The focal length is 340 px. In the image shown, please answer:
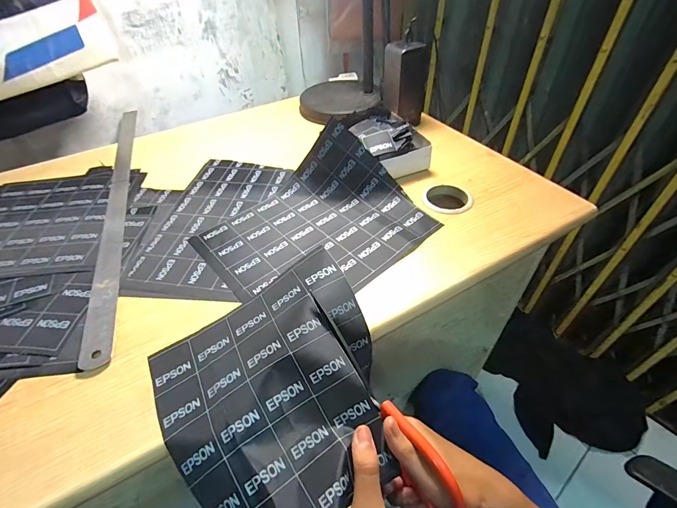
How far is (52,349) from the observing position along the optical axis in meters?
0.328

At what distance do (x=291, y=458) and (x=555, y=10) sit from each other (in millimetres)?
909

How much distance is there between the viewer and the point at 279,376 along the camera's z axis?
28.4 centimetres

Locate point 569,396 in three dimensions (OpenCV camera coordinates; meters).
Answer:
(0.653, 0.403, 0.970)

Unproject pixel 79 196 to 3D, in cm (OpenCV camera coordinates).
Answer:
(-38.4, -8.6, 50.9)

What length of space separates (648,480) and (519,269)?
27.8 centimetres

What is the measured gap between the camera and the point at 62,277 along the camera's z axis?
1.284 ft

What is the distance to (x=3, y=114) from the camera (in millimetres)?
548

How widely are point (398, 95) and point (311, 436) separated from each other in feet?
1.689

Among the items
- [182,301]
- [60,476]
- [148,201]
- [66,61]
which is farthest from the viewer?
[66,61]

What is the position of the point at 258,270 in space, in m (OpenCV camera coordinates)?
(-0.092, 0.019, 0.393)

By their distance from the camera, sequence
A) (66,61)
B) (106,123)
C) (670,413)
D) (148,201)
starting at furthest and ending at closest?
(670,413) → (106,123) → (66,61) → (148,201)

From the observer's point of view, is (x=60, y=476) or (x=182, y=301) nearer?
(x=60, y=476)

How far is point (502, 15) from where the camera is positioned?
2.544 feet

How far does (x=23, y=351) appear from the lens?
1.073 feet

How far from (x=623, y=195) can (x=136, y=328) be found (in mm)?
962

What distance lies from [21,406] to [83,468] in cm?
9.1

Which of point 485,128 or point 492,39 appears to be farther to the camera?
point 485,128

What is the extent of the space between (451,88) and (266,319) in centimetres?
91.2

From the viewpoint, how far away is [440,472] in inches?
9.95

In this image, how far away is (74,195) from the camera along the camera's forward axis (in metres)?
0.510

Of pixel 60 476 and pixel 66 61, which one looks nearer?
pixel 60 476

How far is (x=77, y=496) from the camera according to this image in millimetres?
252
